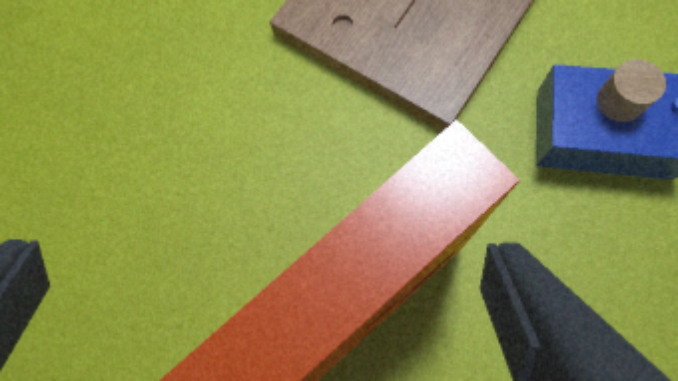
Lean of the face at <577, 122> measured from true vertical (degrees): 90 degrees
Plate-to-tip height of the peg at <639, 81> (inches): 1.2 inches
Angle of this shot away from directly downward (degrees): 15 degrees
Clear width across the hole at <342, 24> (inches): 0.6 inches
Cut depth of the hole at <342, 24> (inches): 0.3 inches
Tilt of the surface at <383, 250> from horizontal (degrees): 0 degrees
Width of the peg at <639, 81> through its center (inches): 1.2 inches
